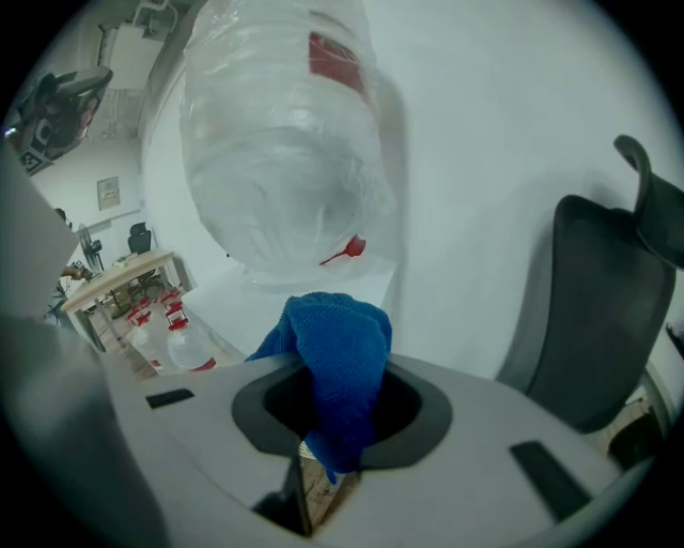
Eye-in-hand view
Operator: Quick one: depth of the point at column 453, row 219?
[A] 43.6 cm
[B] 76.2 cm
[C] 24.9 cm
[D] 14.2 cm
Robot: [C] 24.9 cm
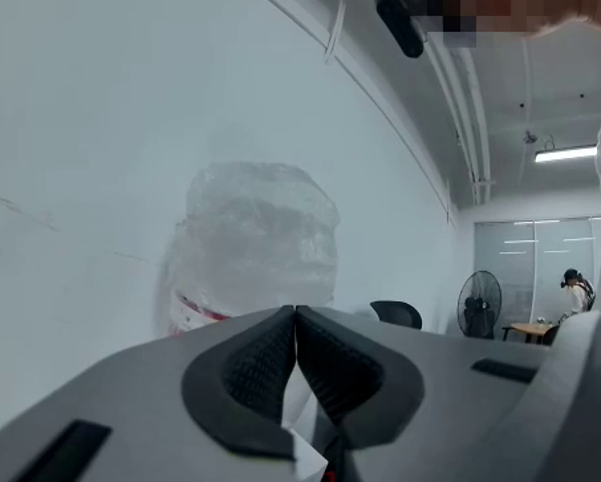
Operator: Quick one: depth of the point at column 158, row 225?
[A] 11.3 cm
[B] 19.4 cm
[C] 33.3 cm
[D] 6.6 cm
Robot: [C] 33.3 cm
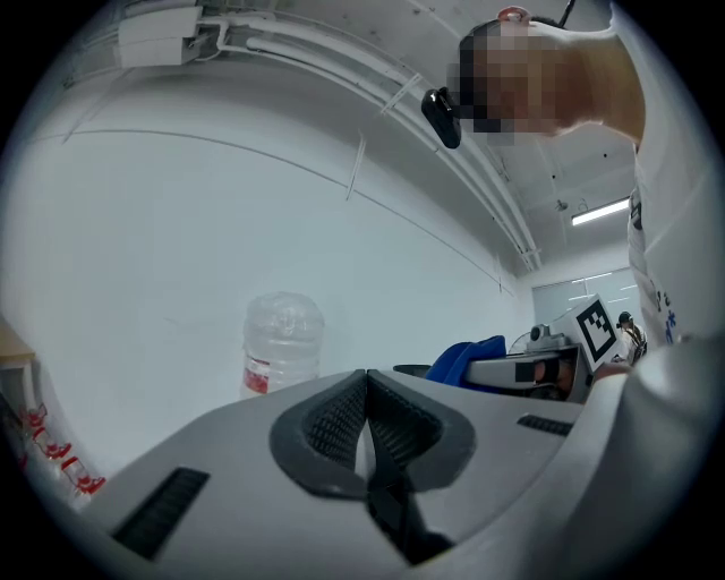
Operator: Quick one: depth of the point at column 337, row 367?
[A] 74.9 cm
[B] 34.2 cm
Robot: [A] 74.9 cm
